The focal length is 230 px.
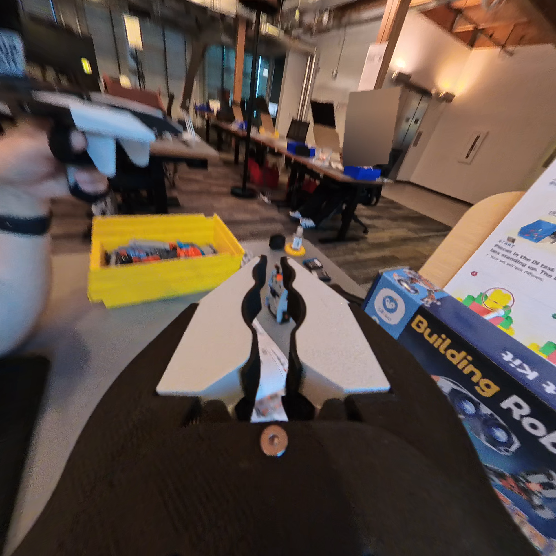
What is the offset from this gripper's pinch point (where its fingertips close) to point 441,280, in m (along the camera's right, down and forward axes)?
(0.241, 0.017, 0.189)

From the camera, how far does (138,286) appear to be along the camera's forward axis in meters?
0.449

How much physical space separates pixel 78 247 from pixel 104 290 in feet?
5.761

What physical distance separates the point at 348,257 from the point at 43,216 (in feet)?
7.688

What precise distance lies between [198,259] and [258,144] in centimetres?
360.8

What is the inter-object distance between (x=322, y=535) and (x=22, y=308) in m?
0.447

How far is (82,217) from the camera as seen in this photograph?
206.9 centimetres

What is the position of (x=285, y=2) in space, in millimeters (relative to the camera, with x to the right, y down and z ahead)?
(152, -5257, 4456)

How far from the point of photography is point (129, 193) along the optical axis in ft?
6.391

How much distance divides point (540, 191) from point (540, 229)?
0.150 feet

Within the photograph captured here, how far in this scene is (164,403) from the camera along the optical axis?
61 mm

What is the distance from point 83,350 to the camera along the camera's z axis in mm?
376

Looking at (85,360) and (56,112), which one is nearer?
(56,112)

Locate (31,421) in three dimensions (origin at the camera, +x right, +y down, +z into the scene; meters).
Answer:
(-0.301, 0.175, 0.284)

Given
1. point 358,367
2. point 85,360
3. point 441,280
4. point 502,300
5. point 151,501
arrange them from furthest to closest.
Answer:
point 85,360 > point 441,280 > point 502,300 > point 358,367 > point 151,501

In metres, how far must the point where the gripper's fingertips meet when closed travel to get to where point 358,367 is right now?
0.096

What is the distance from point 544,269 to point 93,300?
665 millimetres

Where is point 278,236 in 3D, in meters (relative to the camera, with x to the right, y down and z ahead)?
(0.001, -0.132, 0.741)

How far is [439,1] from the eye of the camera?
3592 millimetres

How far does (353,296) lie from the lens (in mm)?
521

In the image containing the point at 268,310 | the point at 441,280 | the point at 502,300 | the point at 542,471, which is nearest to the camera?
the point at 542,471

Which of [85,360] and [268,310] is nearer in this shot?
[85,360]

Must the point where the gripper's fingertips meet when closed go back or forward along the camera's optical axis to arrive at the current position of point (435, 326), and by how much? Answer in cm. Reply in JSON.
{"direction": "forward", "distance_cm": 9.2}

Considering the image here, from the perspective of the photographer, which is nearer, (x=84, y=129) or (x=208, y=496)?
(x=208, y=496)

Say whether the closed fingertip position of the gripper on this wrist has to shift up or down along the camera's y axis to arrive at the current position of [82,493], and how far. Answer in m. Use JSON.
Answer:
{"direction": "down", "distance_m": 0.056}

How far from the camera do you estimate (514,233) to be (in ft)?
0.952

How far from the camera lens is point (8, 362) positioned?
1.059 ft
